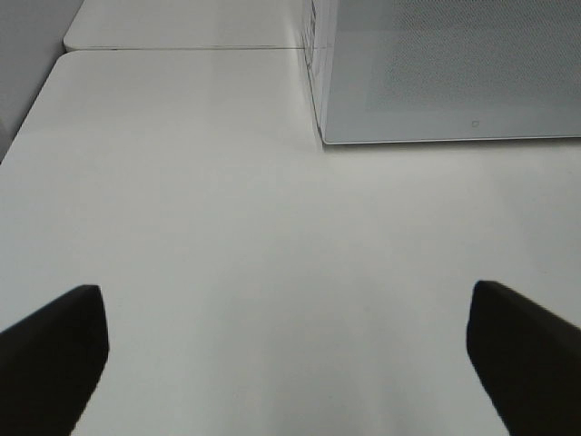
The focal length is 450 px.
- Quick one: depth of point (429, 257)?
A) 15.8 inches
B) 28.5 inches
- A) 15.8 inches
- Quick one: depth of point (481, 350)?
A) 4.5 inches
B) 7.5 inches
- A) 4.5 inches
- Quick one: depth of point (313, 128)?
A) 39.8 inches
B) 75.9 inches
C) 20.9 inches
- C) 20.9 inches
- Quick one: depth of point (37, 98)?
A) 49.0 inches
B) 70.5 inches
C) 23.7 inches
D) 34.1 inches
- C) 23.7 inches
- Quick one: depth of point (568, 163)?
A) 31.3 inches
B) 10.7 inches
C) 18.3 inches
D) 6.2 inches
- C) 18.3 inches
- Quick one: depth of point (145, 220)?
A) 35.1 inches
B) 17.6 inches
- B) 17.6 inches
